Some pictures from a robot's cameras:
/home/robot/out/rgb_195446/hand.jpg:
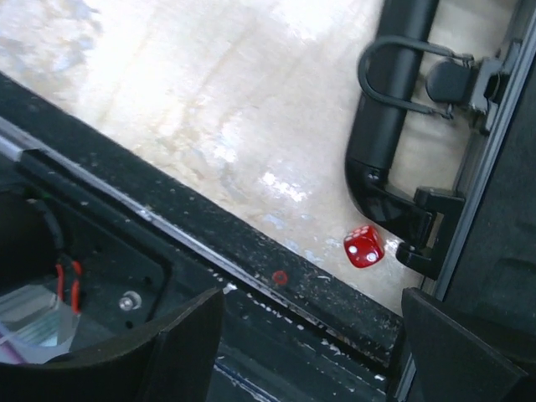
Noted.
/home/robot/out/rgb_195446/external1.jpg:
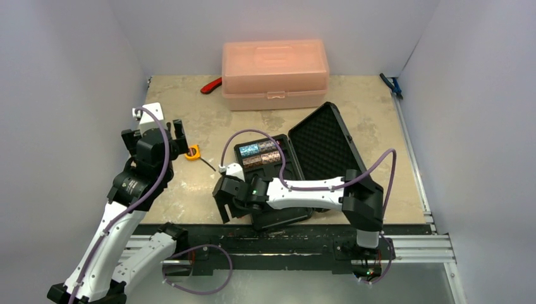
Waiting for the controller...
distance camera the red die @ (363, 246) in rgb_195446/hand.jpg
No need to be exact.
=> 20 centimetres
